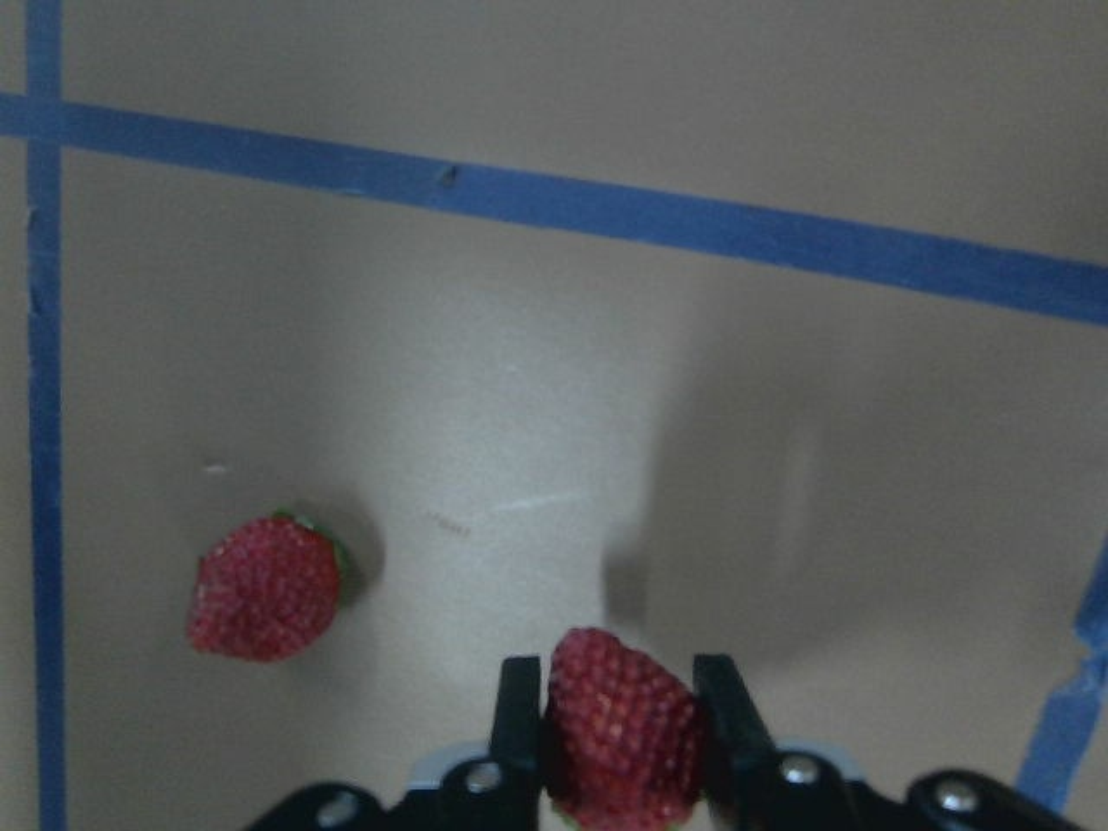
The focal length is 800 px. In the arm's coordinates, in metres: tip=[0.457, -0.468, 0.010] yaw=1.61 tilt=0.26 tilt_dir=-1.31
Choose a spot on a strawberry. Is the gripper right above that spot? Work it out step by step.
Strawberry: pixel (624, 717)
Spot straight below the gripper: (617, 707)
Error right in the picture ≈ 0.007 m
Error up in the picture ≈ 0.015 m
Picture right, in the arm's axes = (cos(yaw), sin(yaw)) = (cos(1.61), sin(1.61)) = (-0.039, 0.999)
Picture up, in the arm's axes = (-sin(yaw), cos(yaw)) = (-0.999, -0.039)
Move = error right · picture right + error up · picture up = 0.007 · (-0.039, 0.999) + 0.015 · (-0.999, -0.039) = (-0.015, 0.006) m
Goal = tip + move = (0.457, -0.468) + (-0.015, 0.006) = (0.442, -0.462) m
Distance to move = √((-0.015)² + 0.006²) = 0.016 m
Lined up (within 0.02 m)? 0.016 < 0.02, so yes
